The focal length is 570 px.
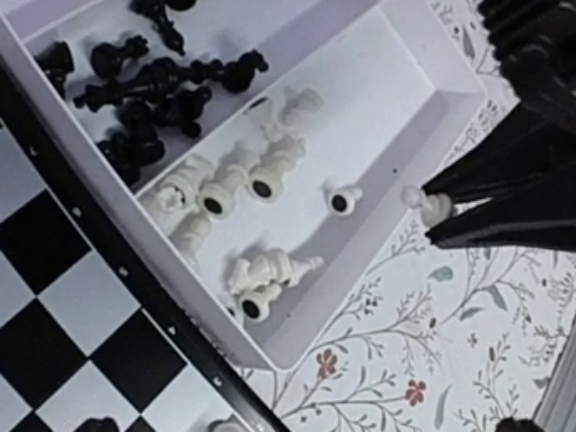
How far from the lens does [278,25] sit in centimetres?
33.3

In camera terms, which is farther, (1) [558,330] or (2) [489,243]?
(1) [558,330]

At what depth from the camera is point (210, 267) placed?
275 mm

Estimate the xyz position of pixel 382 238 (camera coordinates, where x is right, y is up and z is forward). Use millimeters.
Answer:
(51, -12, 305)

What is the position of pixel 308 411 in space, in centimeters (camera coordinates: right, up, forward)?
(1.1, -10.4, 29.3)

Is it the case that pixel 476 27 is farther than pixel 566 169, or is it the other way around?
pixel 476 27

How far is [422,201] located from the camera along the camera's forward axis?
0.23 meters

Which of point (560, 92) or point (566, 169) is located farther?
point (566, 169)

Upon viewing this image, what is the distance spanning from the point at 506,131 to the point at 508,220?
0.03 metres

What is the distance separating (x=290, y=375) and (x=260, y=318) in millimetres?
41

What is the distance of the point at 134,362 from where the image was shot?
228 mm

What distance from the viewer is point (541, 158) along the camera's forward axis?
0.20m

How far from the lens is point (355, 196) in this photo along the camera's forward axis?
0.33m

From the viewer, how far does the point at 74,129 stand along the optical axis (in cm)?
21.5

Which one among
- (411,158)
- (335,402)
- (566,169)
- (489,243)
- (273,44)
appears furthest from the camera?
(411,158)

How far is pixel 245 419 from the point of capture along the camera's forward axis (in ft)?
0.83

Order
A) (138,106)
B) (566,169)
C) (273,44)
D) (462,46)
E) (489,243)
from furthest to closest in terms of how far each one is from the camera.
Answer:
1. (462,46)
2. (273,44)
3. (138,106)
4. (489,243)
5. (566,169)

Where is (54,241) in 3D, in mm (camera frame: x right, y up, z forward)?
(-95, -12, 219)

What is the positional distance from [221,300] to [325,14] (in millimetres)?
201

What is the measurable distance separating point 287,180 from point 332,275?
0.189ft

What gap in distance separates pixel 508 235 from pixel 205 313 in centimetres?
13.3

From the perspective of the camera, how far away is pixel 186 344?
9.62 inches

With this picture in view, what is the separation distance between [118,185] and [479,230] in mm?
141
